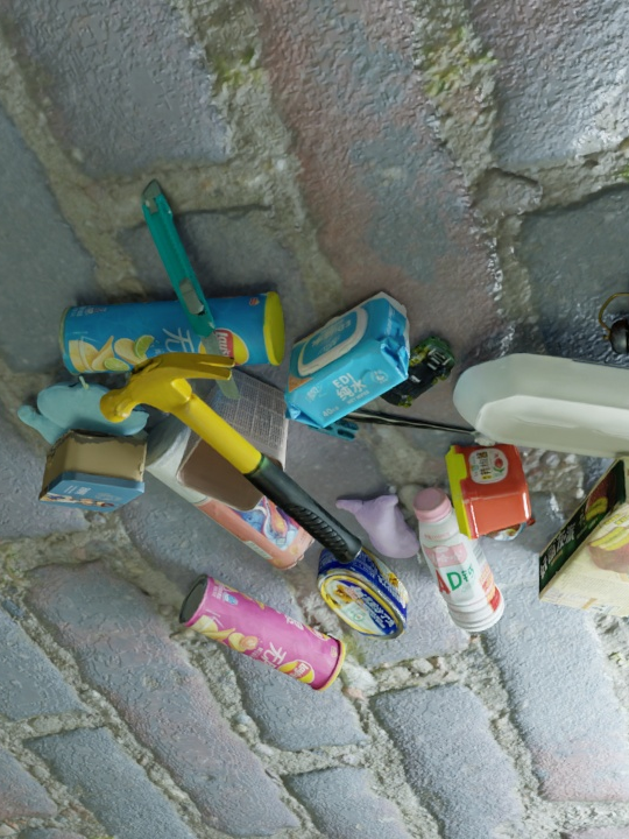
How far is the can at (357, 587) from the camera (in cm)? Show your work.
Endpoints: (321, 551), (404, 630)
Physical span ≈ 14.0 cm
Span in pixels = √((404 - 321)² + (630 - 551)²) = 115 px
Focal length ≈ 1070 px
Depth = focal length × physical span / span in pixels = 1070 × 14.0 / 115 = 130.3 cm
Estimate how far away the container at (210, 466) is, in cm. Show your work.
Endpoints: (266, 382), (212, 498)
Physical span ≈ 13.2 cm
Span in pixels = √((266 - 212)² + (498 - 382)²) = 128 px
Depth = focal length × physical span / span in pixels = 1070 × 13.2 / 128 = 110.3 cm
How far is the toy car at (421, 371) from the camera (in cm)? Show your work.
Endpoints: (445, 340), (400, 407)
Physical span ≈ 8.2 cm
Span in pixels = √((445 - 400)² + (407 - 340)²) = 81 px
Depth = focal length × physical span / span in pixels = 1070 × 8.2 / 81 = 108.3 cm
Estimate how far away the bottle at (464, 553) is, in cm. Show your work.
Endpoints: (425, 488), (487, 630)
Physical span ≈ 17.9 cm
Span in pixels = √((487 - 425)² + (630 - 488)²) = 155 px
Depth = focal length × physical span / span in pixels = 1070 × 17.9 / 155 = 123.6 cm
